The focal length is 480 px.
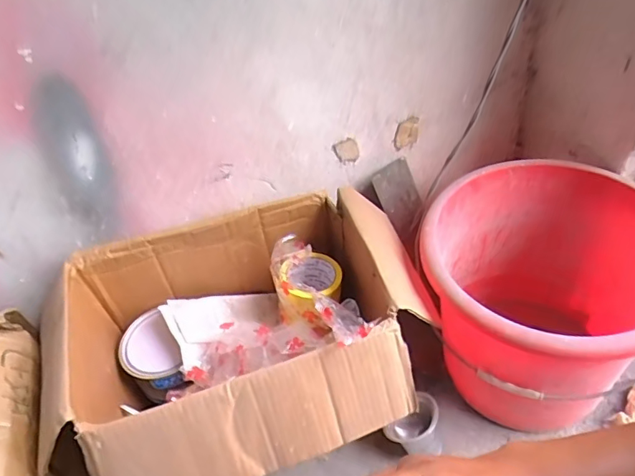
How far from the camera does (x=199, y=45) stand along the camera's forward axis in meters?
0.637

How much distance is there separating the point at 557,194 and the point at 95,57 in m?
0.718

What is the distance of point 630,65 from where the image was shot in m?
0.668

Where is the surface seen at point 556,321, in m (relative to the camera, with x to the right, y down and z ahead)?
(0.495, 0.173, 0.961)

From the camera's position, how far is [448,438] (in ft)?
2.636

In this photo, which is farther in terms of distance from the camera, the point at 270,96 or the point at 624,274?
the point at 624,274

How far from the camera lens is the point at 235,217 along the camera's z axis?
74.5 centimetres

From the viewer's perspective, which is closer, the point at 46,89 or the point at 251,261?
the point at 46,89

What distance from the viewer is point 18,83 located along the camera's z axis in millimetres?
610

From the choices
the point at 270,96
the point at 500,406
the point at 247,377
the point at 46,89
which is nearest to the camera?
the point at 247,377

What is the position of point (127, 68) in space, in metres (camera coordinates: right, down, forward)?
(-0.241, -0.216, 0.630)

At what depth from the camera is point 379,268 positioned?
0.640 m

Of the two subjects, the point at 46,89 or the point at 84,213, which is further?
the point at 84,213

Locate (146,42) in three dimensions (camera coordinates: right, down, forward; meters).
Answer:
(-0.214, -0.247, 0.621)

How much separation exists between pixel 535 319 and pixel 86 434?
835 millimetres

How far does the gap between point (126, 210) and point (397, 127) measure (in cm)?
45.5

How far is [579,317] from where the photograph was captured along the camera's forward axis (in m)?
0.933

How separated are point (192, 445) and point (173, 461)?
0.027m

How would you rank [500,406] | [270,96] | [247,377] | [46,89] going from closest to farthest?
[247,377], [46,89], [270,96], [500,406]

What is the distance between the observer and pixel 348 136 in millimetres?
797

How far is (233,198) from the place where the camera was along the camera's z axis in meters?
0.796

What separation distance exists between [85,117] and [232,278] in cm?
33.3
